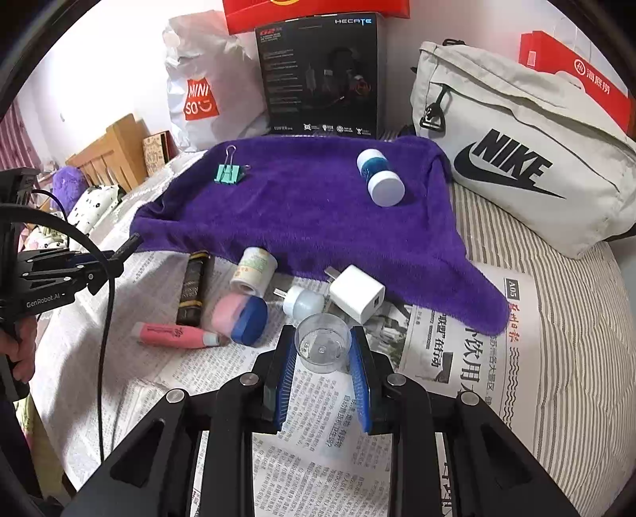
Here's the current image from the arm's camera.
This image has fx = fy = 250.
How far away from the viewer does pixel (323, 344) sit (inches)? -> about 4.9 inches
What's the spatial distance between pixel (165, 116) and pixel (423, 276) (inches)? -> about 35.4 inches
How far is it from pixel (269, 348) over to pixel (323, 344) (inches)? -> about 2.2 inches
